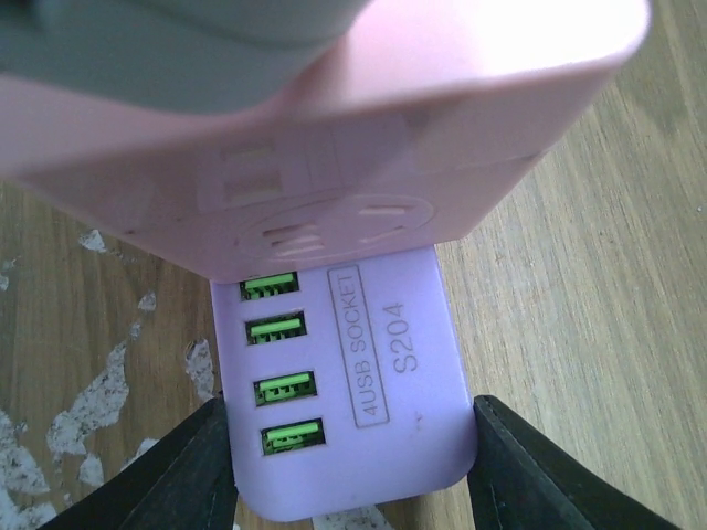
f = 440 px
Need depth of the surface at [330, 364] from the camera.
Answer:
0.085m
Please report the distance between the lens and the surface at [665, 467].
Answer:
0.115m
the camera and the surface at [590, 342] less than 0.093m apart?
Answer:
no
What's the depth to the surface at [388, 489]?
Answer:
0.083m
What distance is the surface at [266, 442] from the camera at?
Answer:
0.084m
